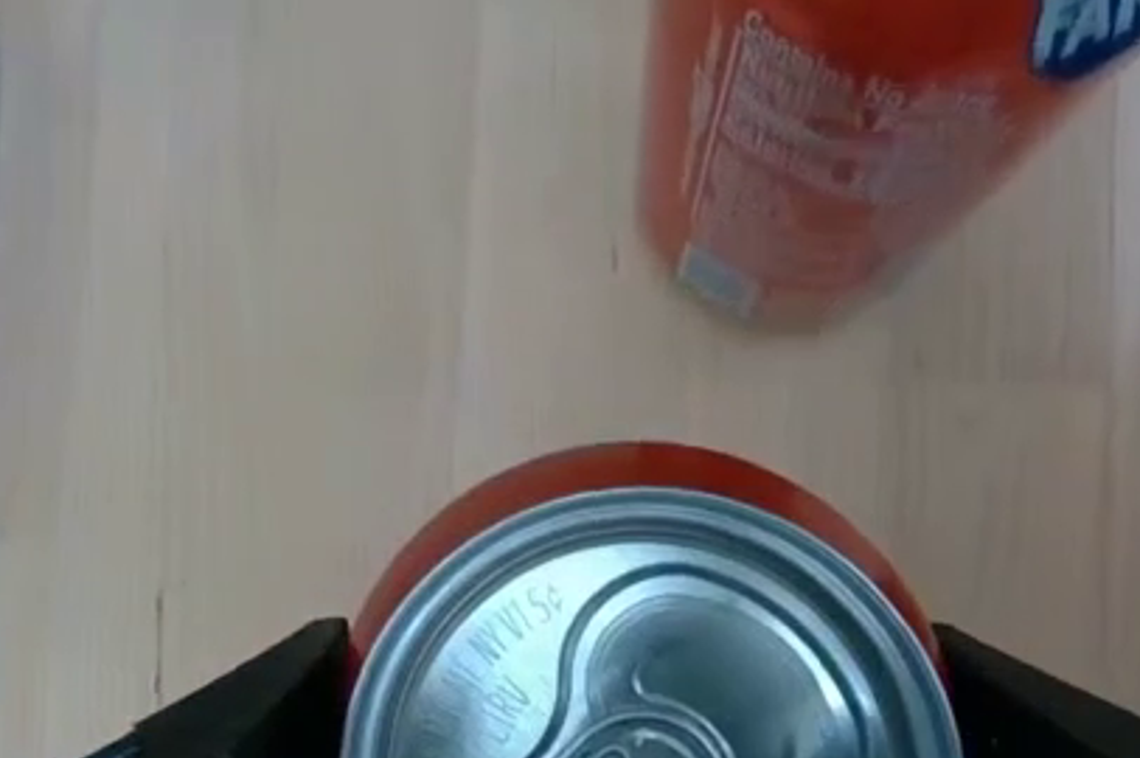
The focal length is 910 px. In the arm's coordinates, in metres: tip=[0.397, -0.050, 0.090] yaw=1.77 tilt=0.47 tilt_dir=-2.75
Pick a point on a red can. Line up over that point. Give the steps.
Red can: at (644, 753)
Where the gripper would land: (597, 671)
Gap right in the picture: about 0.004 m
Gap up in the picture: about -0.006 m
Picture right, in the arm's axes = (cos(yaw), sin(yaw)) = (cos(1.77), sin(1.77)) = (-0.198, 0.980)
Picture up, in the arm's axes = (-sin(yaw), cos(yaw)) = (-0.980, -0.198)
Move = gap right * picture right + gap up * picture up = 0.004 * (-0.198, 0.980) + (-0.006) * (-0.980, -0.198) = (0.005, 0.005) m
New position = tip + move = (0.397, -0.050) + (0.005, 0.005) = (0.402, -0.045) m
Length of the move = sqrt(0.005^2 + 0.005^2) = 0.007 m
Lined up before the move (within 0.02 m)? 0.007 < 0.02, so yes
